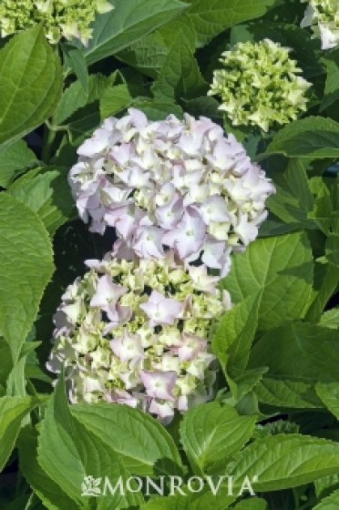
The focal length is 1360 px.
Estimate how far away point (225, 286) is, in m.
1.029
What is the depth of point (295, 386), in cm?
97.3
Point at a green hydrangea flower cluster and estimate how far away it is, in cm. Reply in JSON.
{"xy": [260, 85], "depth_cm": 103.8}
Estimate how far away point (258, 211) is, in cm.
99.6
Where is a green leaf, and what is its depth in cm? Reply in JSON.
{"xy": [77, 453], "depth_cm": 87.7}
